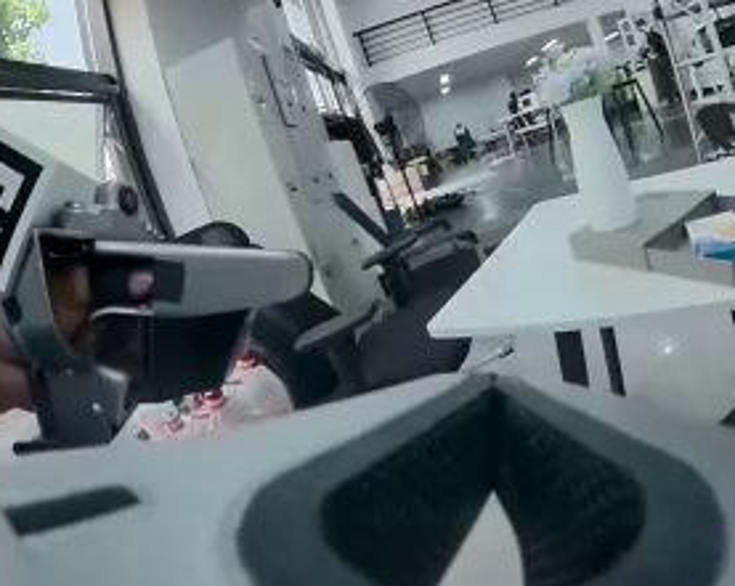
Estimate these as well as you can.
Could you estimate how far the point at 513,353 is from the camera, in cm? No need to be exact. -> 182 cm
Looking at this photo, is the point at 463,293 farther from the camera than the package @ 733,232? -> Yep
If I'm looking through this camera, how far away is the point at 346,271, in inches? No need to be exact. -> 91 in
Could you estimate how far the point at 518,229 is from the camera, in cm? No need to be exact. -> 101 cm
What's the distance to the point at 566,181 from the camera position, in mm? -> 3191 mm
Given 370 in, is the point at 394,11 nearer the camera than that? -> Yep
